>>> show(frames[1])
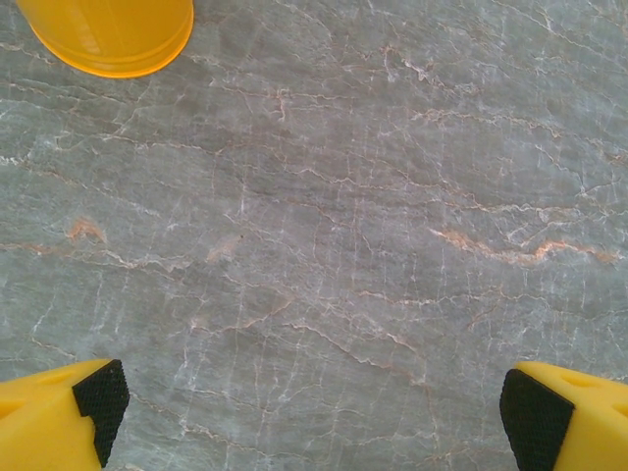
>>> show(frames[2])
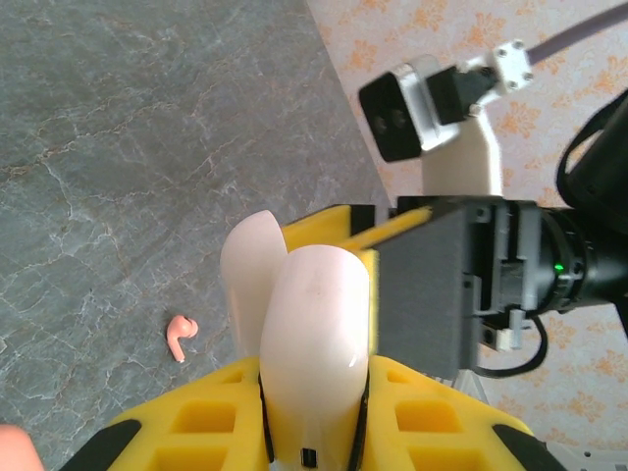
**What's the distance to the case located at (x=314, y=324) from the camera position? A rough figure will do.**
~67 mm

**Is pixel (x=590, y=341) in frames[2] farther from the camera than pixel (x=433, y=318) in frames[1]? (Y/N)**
Y

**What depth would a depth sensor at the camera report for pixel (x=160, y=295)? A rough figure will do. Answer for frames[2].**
~279 mm

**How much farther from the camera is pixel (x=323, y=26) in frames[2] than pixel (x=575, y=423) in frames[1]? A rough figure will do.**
633 mm

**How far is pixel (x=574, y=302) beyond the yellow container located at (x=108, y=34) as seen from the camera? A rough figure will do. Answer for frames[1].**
~110 mm

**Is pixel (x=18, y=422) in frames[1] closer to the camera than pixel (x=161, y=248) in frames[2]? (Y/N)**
Y

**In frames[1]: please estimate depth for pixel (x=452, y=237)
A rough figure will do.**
~276 mm

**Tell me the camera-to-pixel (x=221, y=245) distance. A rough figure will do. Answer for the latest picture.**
~339 mm

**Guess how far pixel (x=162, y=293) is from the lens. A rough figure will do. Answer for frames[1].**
~222 mm

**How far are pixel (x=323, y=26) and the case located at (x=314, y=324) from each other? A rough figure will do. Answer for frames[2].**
~747 mm

